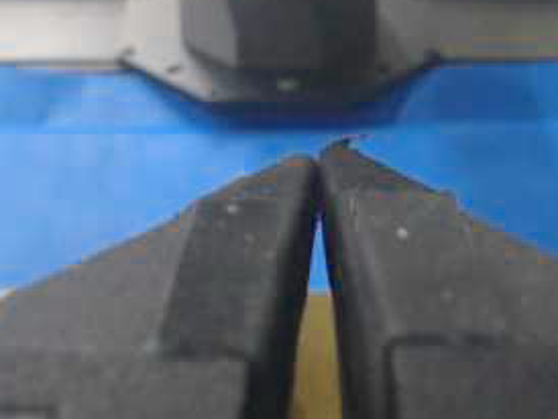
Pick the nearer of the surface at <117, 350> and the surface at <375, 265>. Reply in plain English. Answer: Of the surface at <117, 350> and the surface at <375, 265>, the one in front from the camera's view is the surface at <117, 350>.
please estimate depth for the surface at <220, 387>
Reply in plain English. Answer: The z-distance from the camera to the surface at <220, 387> is 3.4 inches.
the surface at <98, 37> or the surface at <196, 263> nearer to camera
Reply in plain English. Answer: Of the two, the surface at <98, 37> and the surface at <196, 263>, the one nearest the camera is the surface at <196, 263>.
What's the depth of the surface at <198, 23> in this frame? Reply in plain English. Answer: The surface at <198, 23> has a depth from the camera of 24.2 inches.
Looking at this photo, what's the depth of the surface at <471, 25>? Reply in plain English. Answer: As far as I can tell, the surface at <471, 25> is 26.6 inches from the camera.
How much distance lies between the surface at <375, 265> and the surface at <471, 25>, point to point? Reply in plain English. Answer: The surface at <375, 265> and the surface at <471, 25> sit about 22.9 inches from each other.
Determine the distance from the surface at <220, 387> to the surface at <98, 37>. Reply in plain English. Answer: The distance of the surface at <220, 387> from the surface at <98, 37> is about 23.9 inches.
